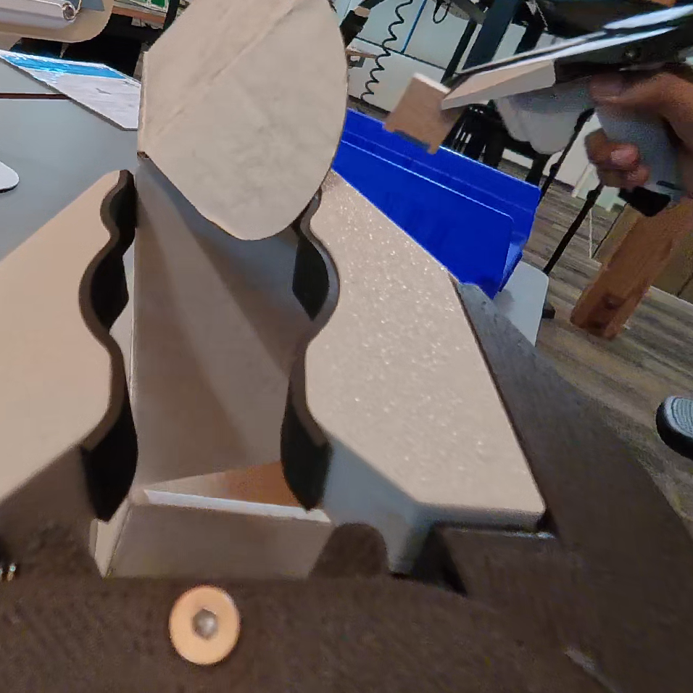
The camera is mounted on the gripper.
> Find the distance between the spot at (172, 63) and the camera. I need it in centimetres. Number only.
11
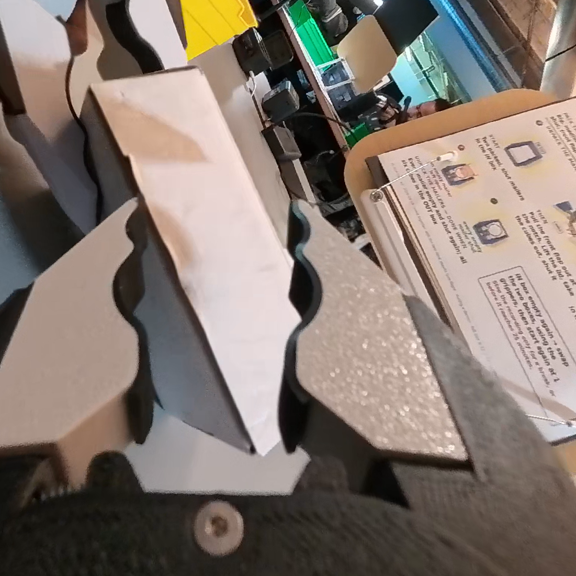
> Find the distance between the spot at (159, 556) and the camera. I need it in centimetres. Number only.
5
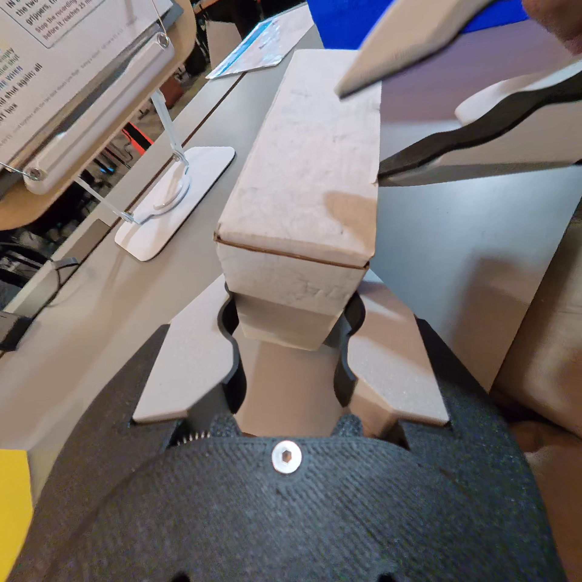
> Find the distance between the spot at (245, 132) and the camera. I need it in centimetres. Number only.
40
